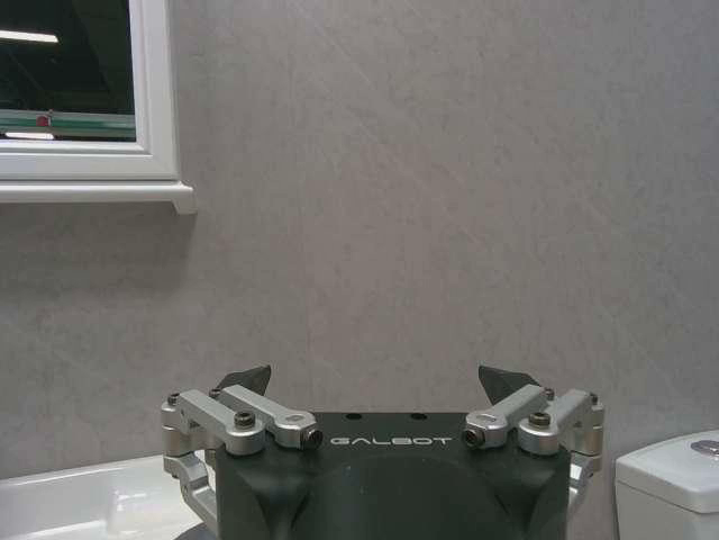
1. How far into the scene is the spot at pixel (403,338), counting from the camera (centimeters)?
78.8 centimeters
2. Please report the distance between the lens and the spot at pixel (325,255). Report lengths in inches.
29.8 inches
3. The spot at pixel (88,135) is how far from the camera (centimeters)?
59.1 centimeters
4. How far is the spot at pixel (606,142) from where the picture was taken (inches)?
37.6 inches
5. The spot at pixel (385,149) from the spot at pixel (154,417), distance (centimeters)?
59.4 centimeters
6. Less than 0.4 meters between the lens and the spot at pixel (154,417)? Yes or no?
no
